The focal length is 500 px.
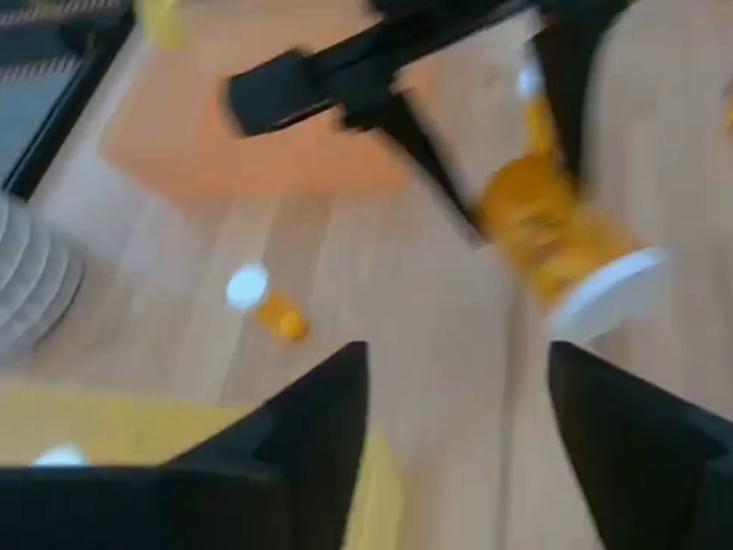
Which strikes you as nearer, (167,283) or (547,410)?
(547,410)

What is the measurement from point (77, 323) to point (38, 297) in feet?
0.108

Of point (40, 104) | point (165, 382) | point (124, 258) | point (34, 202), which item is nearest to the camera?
point (165, 382)

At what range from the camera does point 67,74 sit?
0.623 m

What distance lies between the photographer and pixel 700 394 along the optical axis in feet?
0.775

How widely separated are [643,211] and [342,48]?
0.222m

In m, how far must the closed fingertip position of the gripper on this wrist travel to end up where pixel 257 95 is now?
0.123

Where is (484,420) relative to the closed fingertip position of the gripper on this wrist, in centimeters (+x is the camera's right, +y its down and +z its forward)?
(4.5, 6.1, 16.1)

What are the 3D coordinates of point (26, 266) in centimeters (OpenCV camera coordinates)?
(-25.8, -0.6, 40.2)

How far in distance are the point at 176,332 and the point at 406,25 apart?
0.287m

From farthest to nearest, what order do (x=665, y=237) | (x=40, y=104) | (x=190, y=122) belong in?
1. (x=40, y=104)
2. (x=190, y=122)
3. (x=665, y=237)

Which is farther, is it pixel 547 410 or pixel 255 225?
pixel 255 225

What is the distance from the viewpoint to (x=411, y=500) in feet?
0.862

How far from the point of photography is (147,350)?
0.381 metres

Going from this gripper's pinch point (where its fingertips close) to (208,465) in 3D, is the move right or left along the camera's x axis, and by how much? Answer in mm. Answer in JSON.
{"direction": "left", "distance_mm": 39}

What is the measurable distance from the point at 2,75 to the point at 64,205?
1.000 feet

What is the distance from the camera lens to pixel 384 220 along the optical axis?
0.366 meters

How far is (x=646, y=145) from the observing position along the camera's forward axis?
319 mm

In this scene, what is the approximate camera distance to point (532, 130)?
32.4cm

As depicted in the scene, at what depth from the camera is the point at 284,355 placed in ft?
1.107

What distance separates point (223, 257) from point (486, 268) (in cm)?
20.9

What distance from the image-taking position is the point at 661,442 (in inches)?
2.42

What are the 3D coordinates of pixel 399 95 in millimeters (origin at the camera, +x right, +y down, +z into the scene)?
(12, -64, 176)

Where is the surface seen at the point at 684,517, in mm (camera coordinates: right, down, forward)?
(40, 30, 57)

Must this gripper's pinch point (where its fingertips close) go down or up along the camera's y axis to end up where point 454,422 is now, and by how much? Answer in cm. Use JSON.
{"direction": "down", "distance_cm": 6.3}

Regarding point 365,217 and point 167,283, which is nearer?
point 365,217

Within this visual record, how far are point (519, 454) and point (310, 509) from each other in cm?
21.5
